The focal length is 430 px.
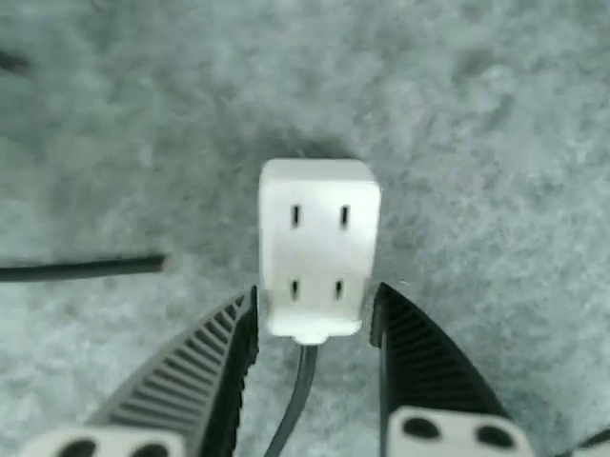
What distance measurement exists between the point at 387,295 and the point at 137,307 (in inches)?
3.67

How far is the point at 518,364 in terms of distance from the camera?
0.186 meters

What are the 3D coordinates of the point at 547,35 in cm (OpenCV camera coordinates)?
(6.9, -5.3, 11.9)

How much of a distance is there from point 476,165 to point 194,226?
9.3 centimetres

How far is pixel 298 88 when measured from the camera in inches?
4.83

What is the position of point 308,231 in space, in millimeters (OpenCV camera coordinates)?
(3, 1, 117)

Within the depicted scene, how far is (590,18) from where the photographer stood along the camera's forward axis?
0.383ft

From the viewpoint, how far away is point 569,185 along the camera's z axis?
0.471 feet

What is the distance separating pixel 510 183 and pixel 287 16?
0.088 m

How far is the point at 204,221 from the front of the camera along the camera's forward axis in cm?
14.4

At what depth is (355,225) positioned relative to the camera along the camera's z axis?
0.118 meters

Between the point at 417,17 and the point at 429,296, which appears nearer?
the point at 417,17

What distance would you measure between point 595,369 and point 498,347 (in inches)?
2.01

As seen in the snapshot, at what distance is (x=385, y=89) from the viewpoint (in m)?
0.124

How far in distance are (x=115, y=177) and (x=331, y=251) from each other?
7.1 centimetres

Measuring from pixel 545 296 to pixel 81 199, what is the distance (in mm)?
170

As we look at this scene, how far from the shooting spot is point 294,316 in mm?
128

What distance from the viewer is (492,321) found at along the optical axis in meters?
0.172

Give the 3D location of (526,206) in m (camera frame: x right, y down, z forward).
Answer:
(0.078, -0.007, 0.147)
